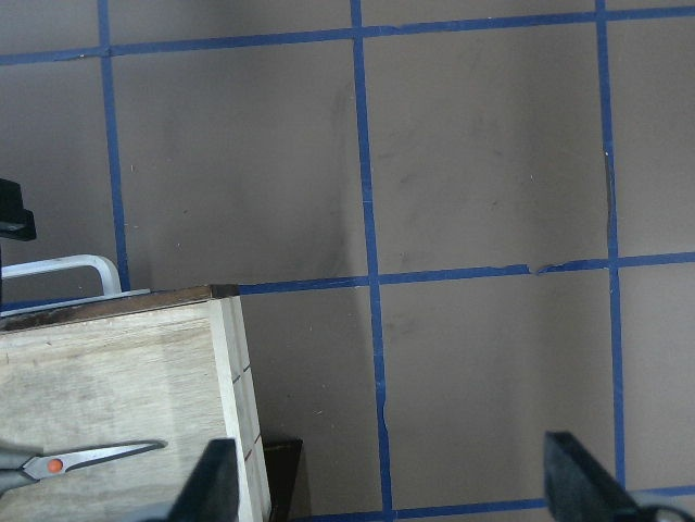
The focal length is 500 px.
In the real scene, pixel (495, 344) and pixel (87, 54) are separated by 48.1 centimetres, point to point.
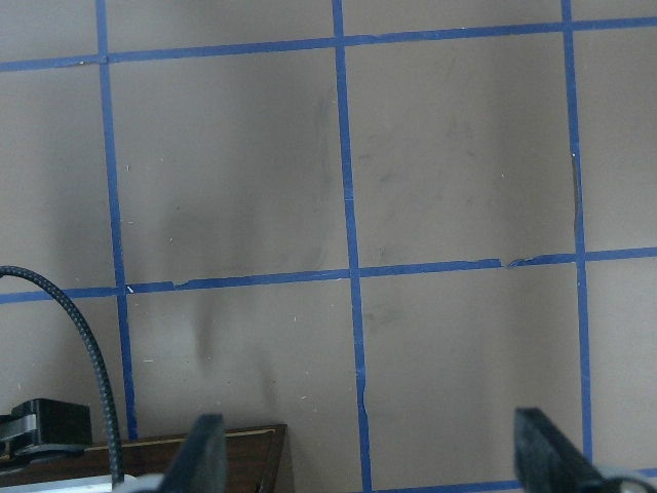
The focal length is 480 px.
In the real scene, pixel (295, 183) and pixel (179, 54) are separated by 17.6 centimetres, point to point.
